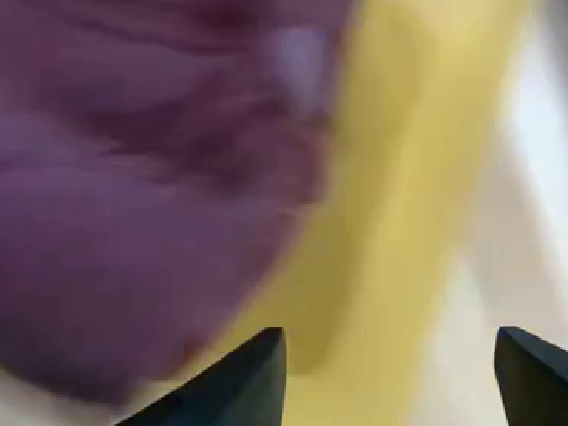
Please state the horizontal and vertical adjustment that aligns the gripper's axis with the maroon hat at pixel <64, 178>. left: 116 mm and up: 25 mm
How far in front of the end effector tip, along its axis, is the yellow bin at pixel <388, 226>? 116 mm
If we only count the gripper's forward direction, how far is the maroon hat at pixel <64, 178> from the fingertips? 83 mm
